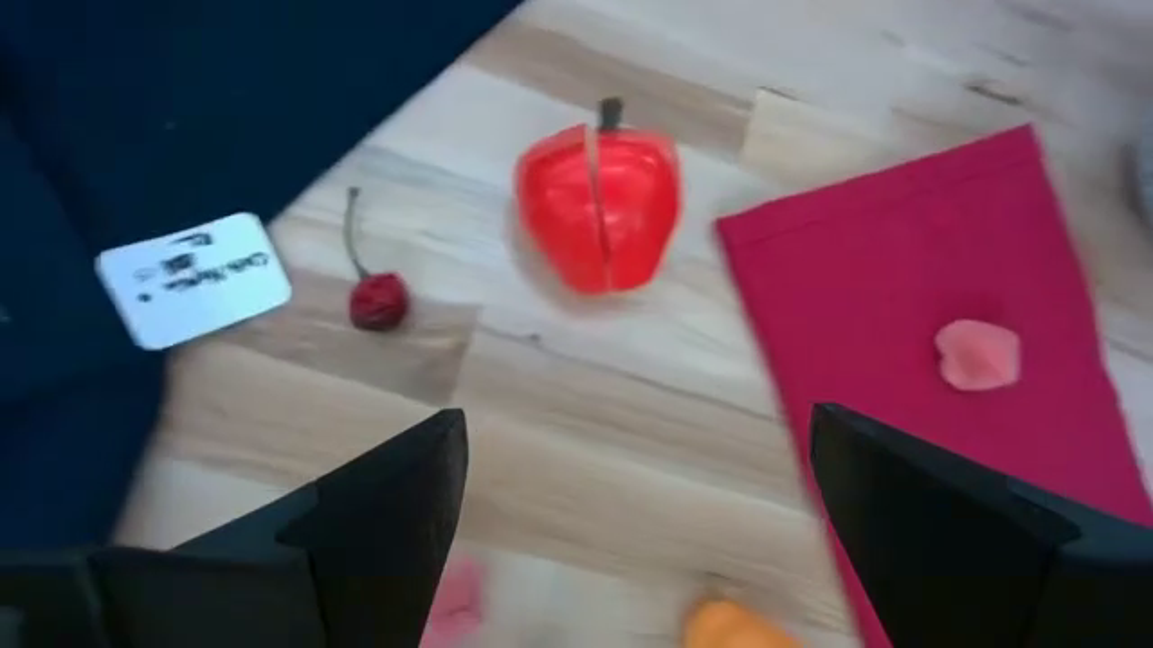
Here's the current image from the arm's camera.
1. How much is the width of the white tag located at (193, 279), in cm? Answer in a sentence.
A grasp on the white tag located at (193, 279) requires a jaw opening of about 3.6 centimetres.
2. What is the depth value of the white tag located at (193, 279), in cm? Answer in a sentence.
From where the picture was taken, the white tag located at (193, 279) is about 20.1 centimetres away.
